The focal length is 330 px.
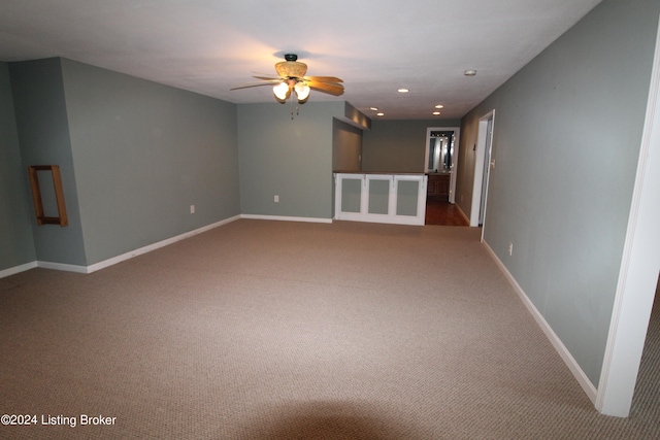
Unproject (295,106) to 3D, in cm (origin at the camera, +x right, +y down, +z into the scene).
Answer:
(-62, -204, 600)

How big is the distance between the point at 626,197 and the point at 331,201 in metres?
4.91

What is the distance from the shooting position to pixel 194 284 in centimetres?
335

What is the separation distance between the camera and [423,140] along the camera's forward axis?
30.5ft

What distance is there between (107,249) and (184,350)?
7.81 ft

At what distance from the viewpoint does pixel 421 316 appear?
8.98ft

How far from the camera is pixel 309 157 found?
622cm

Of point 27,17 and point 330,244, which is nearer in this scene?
point 27,17

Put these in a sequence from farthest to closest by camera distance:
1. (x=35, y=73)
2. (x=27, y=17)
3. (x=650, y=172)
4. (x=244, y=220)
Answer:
(x=244, y=220)
(x=35, y=73)
(x=27, y=17)
(x=650, y=172)

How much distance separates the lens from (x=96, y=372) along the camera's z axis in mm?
2025

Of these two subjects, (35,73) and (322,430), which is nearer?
(322,430)

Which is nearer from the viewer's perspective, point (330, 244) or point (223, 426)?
point (223, 426)

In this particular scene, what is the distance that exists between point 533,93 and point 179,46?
10.7 ft

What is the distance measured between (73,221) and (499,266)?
4801mm

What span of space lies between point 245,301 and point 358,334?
1097mm

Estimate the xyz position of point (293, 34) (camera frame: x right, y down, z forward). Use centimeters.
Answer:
(-29, -145, 261)

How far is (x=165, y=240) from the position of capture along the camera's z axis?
4.78 metres

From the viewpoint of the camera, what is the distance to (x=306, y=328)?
8.36 ft

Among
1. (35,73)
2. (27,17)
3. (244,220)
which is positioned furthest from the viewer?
(244,220)

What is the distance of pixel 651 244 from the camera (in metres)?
1.54

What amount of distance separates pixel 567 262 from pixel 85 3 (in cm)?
354

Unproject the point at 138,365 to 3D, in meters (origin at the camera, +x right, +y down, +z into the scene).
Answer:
(-1.20, 0.91, 2.10)

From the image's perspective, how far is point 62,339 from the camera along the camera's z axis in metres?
2.38
